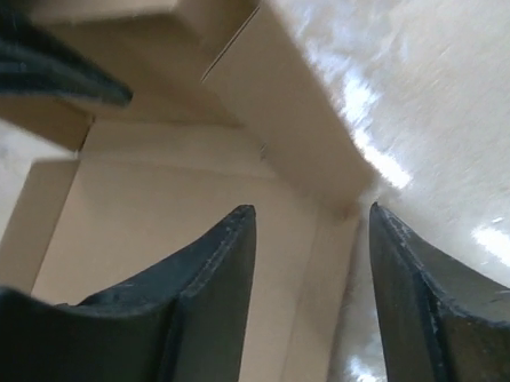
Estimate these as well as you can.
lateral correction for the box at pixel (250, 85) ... left
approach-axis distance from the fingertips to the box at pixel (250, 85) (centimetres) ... 1.8
